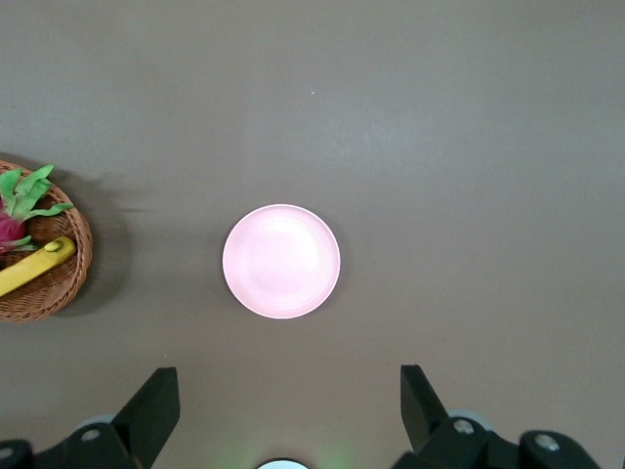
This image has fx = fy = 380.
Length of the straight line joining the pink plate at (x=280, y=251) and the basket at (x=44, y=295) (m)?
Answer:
approx. 0.399 m
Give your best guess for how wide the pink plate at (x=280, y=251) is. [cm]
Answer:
approx. 19.6 cm
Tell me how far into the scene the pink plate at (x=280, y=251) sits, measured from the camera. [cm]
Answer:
approx. 64.7 cm
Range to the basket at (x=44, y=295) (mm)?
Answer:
approx. 623 mm
